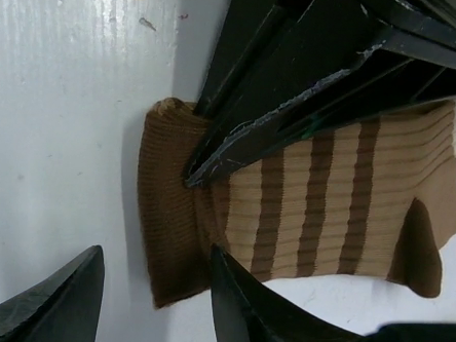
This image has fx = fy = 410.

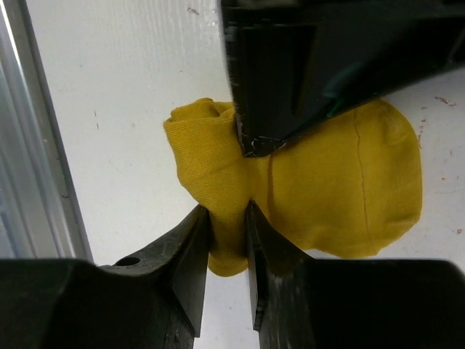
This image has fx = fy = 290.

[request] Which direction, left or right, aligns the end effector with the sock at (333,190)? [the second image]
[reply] Right.
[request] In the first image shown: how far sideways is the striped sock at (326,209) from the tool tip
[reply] 7.7 centimetres right.
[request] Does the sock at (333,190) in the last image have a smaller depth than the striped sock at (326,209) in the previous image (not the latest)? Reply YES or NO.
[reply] YES.
